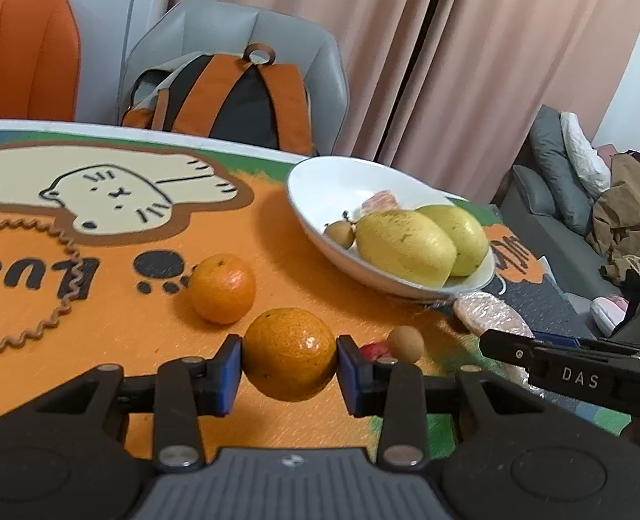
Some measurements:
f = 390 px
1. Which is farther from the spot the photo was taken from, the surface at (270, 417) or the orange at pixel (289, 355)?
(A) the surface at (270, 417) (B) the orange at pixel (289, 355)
(A)
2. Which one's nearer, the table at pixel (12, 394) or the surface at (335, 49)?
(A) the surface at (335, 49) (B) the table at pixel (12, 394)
(B)
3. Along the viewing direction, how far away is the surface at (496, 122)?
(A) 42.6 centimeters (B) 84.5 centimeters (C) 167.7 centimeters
(C)
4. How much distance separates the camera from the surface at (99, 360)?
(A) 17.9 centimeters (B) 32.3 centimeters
(A)
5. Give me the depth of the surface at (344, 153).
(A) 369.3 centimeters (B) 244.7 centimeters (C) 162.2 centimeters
(C)
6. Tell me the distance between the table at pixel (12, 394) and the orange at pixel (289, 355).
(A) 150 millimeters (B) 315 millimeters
(A)
